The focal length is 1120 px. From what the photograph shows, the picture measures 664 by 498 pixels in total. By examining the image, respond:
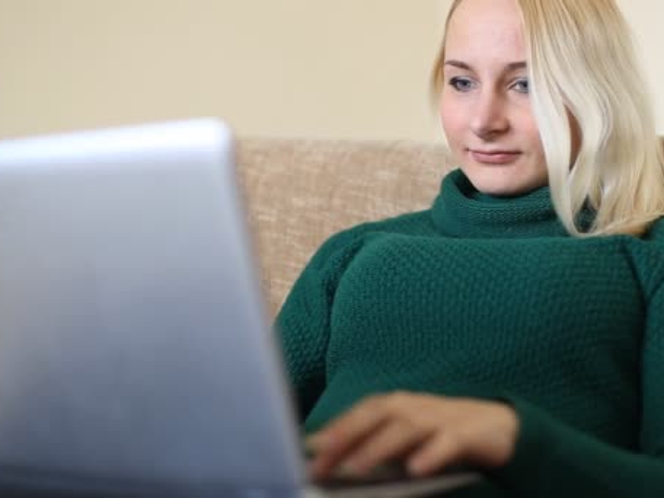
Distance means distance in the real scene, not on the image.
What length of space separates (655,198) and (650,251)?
12 cm

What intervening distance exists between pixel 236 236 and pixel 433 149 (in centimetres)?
103

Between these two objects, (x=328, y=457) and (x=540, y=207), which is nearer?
(x=328, y=457)

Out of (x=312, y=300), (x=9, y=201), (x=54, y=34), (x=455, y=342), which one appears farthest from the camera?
(x=54, y=34)

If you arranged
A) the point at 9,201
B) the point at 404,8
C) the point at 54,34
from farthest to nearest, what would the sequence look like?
1. the point at 404,8
2. the point at 54,34
3. the point at 9,201

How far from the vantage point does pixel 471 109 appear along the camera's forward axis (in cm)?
139

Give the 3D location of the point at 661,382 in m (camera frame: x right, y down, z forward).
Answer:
(0.33, 0.13, 1.11)

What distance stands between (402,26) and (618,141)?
51.9 inches

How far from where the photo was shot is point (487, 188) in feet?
4.59

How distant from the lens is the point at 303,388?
4.52ft

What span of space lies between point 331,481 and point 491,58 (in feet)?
2.49

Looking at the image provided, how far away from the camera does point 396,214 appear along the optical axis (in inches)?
63.1

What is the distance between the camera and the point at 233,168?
0.63 m

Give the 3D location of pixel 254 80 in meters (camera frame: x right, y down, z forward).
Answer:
(-0.16, -0.35, 2.35)

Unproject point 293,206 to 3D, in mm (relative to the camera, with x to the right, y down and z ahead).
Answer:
(-55, -62, 1606)

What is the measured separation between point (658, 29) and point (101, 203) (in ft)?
4.85

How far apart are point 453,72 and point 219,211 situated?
84cm

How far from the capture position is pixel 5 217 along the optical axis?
0.74 metres

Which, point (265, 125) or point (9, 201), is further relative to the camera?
point (265, 125)

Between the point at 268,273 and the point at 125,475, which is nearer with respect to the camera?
the point at 125,475

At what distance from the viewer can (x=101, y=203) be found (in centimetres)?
69

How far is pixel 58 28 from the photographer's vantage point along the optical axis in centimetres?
207

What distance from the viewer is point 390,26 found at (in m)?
2.58
